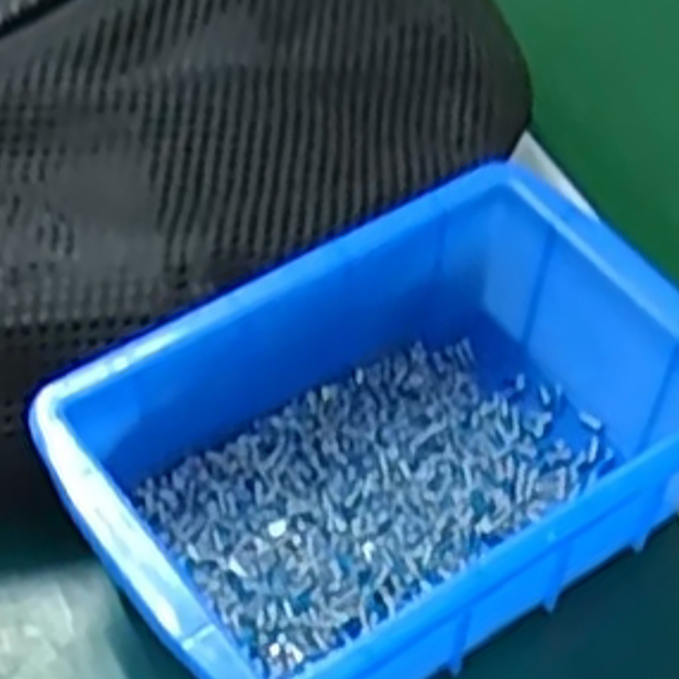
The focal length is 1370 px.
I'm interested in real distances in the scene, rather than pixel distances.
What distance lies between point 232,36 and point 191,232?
74 mm

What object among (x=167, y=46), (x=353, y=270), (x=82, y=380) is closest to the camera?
(x=82, y=380)

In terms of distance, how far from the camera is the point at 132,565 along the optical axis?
0.291m

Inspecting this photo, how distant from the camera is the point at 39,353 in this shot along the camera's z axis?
0.328 meters

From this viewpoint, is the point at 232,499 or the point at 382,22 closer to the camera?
the point at 232,499

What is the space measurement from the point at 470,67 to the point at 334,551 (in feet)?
0.501

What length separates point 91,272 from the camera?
0.336 m

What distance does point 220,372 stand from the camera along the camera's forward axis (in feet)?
1.115

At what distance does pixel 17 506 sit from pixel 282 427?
7.0cm

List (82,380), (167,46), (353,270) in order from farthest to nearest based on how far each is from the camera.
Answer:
1. (167,46)
2. (353,270)
3. (82,380)

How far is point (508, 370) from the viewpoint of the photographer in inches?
15.01

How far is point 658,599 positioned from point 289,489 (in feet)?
0.323

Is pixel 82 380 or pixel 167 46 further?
pixel 167 46

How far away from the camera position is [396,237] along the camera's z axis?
0.351 meters

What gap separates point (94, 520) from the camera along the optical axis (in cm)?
29.7

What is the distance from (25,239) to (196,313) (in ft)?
0.152

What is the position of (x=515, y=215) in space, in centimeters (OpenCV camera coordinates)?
(4.7, -3.3, 37.0)

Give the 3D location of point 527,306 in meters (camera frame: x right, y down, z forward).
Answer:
(0.053, -0.009, 0.385)

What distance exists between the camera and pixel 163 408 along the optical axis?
13.15 inches

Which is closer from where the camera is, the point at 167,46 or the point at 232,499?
the point at 232,499

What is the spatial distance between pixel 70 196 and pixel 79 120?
0.023 meters

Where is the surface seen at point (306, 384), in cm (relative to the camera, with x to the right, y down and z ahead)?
(-0.9, 1.2, 36.6)

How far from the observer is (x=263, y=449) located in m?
0.356
